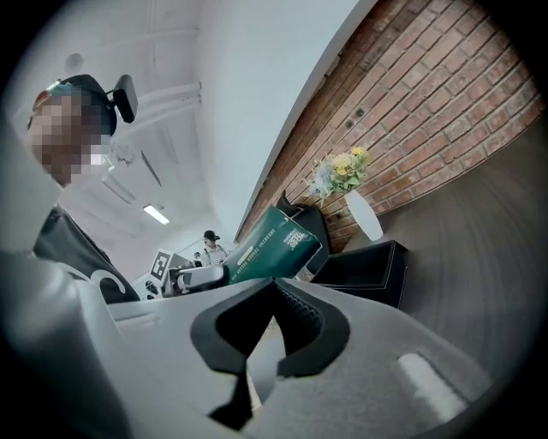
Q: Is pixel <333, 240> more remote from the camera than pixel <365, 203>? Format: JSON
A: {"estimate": true}
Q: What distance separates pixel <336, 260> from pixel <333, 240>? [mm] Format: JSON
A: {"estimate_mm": 606}
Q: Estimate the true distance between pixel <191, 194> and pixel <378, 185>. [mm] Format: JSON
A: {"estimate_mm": 3805}
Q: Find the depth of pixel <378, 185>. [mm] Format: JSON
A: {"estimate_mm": 507}
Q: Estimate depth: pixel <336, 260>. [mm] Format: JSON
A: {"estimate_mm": 358}
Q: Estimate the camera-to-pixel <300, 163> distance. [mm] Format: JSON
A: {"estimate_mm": 805}
